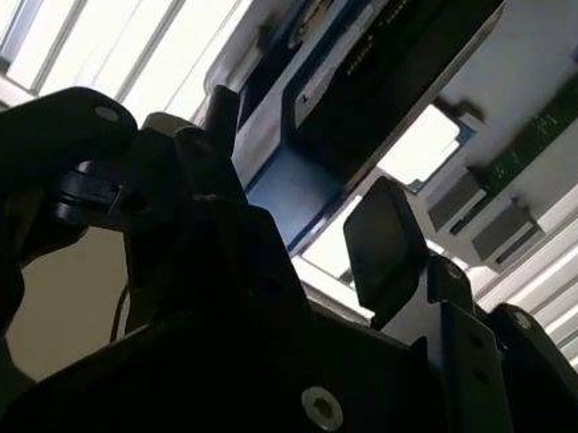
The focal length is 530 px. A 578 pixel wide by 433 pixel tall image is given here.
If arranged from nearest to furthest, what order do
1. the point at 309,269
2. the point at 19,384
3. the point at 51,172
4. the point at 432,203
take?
the point at 19,384 < the point at 51,172 < the point at 432,203 < the point at 309,269

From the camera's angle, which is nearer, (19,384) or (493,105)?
(19,384)

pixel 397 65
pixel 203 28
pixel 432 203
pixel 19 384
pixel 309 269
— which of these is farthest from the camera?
pixel 309 269

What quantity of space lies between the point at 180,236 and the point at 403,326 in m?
0.049

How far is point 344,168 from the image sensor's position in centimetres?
12.8

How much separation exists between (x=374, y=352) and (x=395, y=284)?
42 mm

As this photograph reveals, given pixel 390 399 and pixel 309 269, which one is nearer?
pixel 390 399

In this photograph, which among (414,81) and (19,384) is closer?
(19,384)

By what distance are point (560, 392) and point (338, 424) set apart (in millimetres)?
54

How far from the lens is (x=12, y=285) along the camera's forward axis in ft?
0.218

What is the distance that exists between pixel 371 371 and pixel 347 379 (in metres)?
0.012

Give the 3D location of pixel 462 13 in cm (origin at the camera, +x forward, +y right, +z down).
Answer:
(10.9, 3.7, -4.3)

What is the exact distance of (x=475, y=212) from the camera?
28.0 centimetres

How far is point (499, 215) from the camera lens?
305mm

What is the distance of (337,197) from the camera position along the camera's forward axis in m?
0.132

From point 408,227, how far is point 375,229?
1.2cm

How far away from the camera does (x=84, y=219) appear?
96 millimetres

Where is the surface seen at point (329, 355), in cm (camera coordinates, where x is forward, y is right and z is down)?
(7.4, 0.6, 1.9)

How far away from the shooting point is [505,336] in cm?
11.2

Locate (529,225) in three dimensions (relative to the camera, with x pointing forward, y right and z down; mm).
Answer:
(288, 131, 5)

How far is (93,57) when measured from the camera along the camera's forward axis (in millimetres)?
266

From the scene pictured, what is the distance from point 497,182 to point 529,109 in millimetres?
42

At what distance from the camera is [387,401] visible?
80mm
